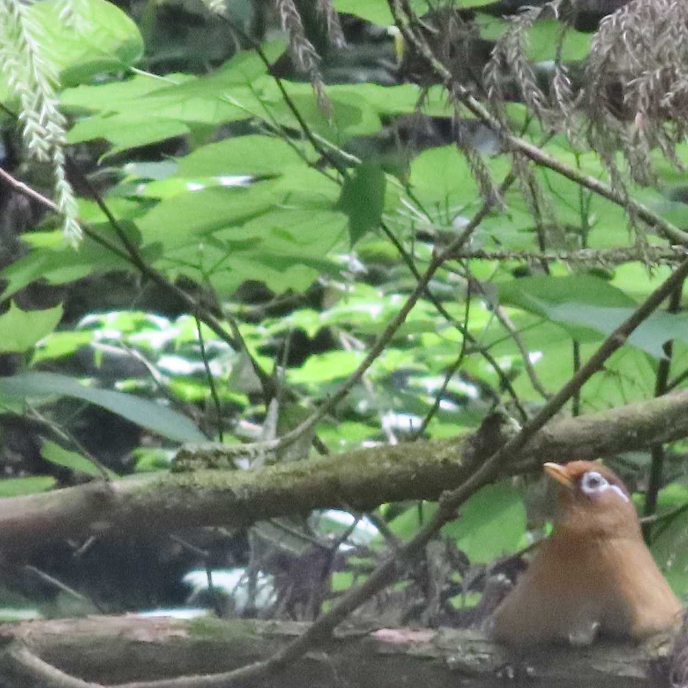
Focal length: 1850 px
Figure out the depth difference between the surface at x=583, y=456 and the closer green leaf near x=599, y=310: It's 5.0in deeper.
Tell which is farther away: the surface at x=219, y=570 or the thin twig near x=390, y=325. The surface at x=219, y=570 sits farther back.
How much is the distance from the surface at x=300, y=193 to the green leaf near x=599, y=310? Approximately 6.1in.
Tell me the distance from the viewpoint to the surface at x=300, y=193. The camera is 33.8in from the surface at x=300, y=193.
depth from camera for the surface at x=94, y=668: The camera is 35.4in from the surface at x=94, y=668.
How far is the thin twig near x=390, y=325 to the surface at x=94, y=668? Looks like 8.7in.
